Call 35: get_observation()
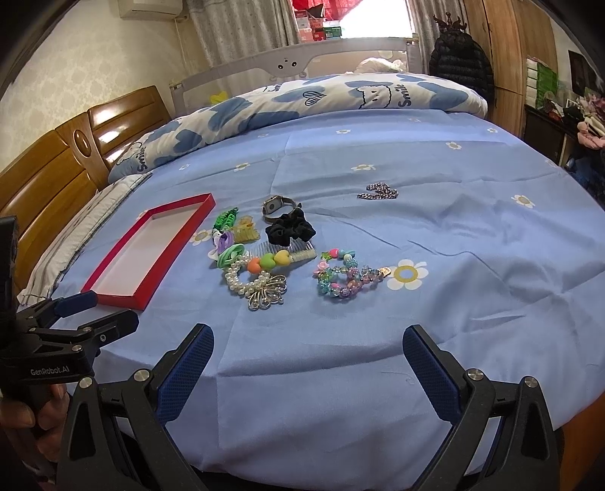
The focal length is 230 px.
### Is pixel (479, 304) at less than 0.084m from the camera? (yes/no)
no

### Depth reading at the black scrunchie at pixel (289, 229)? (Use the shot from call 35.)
~0.273m

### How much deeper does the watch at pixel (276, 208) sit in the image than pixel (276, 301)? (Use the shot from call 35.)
~0.153m

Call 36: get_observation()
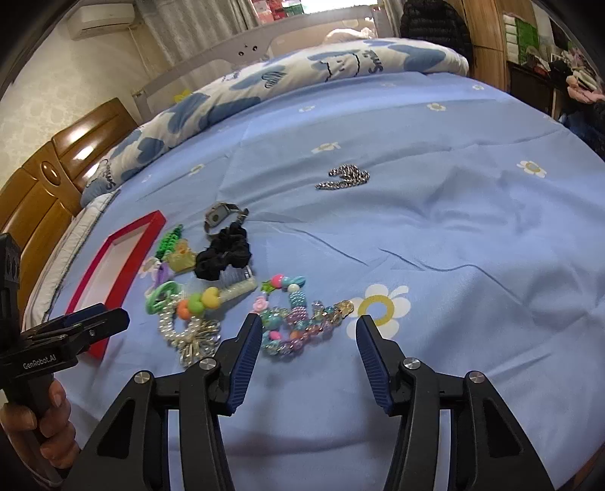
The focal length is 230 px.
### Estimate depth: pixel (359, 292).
~0.171m

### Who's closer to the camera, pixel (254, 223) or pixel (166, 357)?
pixel (166, 357)

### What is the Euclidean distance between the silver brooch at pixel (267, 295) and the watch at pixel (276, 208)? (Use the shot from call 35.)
~0.194m

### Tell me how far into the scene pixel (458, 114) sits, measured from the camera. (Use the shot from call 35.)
~0.745m

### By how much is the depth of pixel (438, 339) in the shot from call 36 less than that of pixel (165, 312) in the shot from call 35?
0.132m

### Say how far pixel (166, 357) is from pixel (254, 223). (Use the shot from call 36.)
~0.183m

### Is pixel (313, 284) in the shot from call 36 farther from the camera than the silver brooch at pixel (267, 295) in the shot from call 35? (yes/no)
no

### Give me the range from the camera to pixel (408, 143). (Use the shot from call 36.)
~0.307m

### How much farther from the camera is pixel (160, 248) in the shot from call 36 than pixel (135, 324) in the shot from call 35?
0.155m

